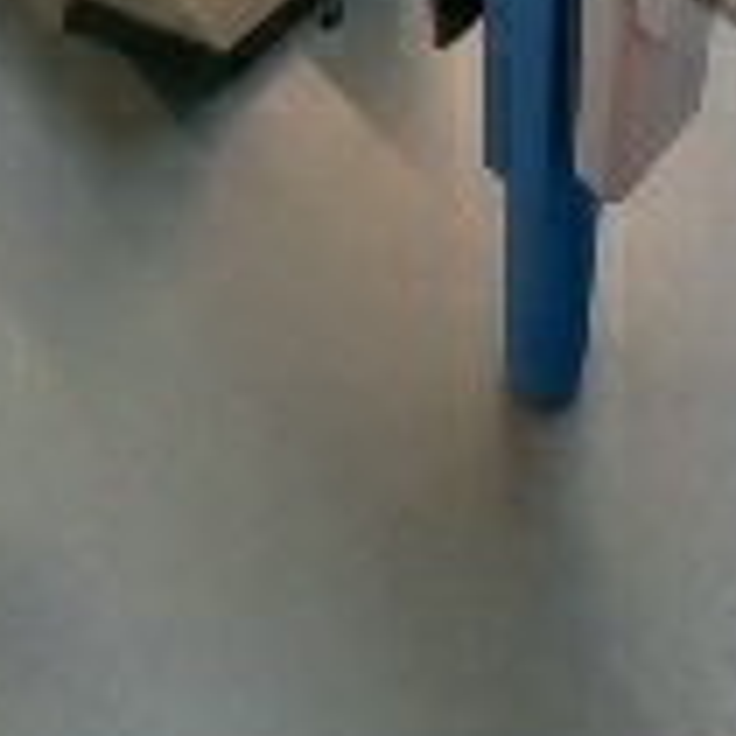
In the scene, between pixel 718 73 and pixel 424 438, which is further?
pixel 718 73

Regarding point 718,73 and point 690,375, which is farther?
point 718,73

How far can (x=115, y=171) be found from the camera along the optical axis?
23.0 cm

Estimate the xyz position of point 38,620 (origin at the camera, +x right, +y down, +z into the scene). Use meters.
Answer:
(-0.054, 0.031, 0.192)

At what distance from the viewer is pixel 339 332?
0.209 m

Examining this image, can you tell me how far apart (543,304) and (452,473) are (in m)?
0.030

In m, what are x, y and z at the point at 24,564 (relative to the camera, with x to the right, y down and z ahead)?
(-0.058, 0.025, 0.196)

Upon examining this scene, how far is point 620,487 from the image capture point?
0.191 meters

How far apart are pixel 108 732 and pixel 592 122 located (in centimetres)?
10.8

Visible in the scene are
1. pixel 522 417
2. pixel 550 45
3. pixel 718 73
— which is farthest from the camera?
pixel 718 73

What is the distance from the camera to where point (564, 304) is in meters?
0.179

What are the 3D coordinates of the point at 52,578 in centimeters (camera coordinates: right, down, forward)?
(-5.3, 2.7, 19.5)

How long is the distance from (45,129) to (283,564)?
0.094m

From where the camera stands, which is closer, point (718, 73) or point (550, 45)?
point (550, 45)

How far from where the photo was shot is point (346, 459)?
19.9 centimetres

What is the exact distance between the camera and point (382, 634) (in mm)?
185

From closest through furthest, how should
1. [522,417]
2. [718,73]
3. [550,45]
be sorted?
[550,45] → [522,417] → [718,73]

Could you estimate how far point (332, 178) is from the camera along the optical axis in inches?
8.81

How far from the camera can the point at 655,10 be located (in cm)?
11.6

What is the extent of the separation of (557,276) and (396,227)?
50 mm

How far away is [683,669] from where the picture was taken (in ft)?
0.580

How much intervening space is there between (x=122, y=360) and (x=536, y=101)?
0.098 meters

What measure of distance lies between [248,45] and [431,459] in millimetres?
83
